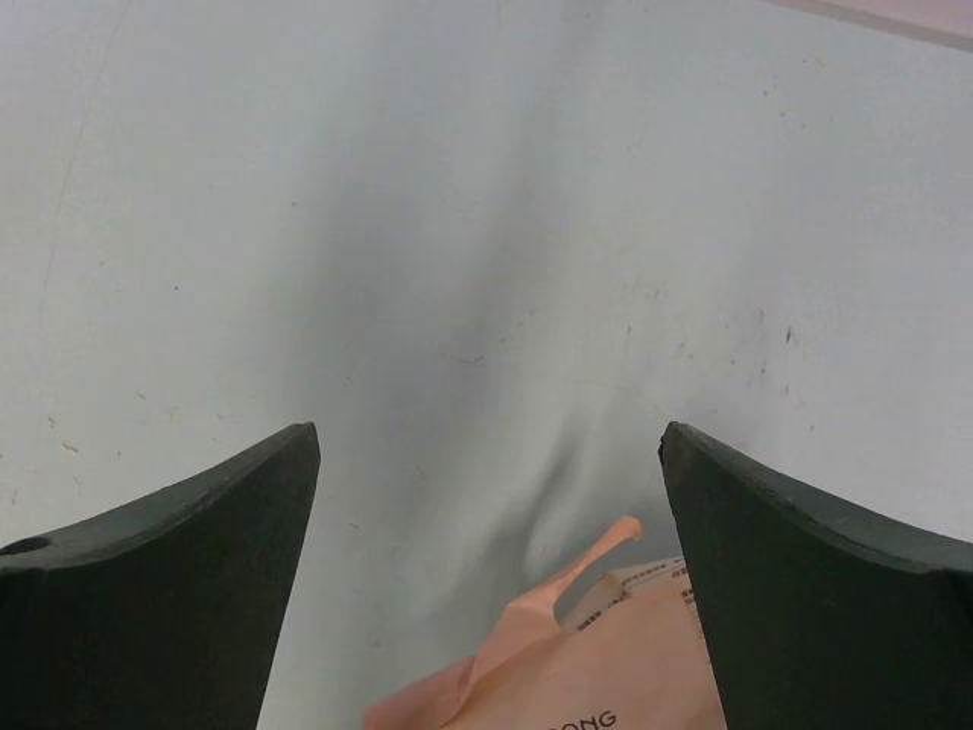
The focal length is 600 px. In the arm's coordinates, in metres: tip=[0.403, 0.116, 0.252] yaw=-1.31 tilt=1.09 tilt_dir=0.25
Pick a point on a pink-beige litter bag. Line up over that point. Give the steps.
Pink-beige litter bag: at (627, 662)
Where the gripper would land: (489, 467)
Gap right in the image ≈ 0.062 m
Gap up in the image ≈ -0.092 m
Image right, in the arm's axes = (cos(yaw), sin(yaw)) = (cos(-1.31), sin(-1.31)) = (0.258, -0.966)
Image up, in the arm's axes = (-sin(yaw), cos(yaw)) = (0.966, 0.258)
Move = gap right × image right + gap up × image up = 0.062 × (0.258, -0.966) + (-0.092) × (0.966, 0.258) = (-0.073, -0.084) m
New position = tip + move = (0.403, 0.116) + (-0.073, -0.084) = (0.330, 0.032) m
Distance to move = √((-0.073)² + (-0.084)²) = 0.111 m
Lined up to begin with (within 0.02 m)? 0.111 ≥ 0.02, so no
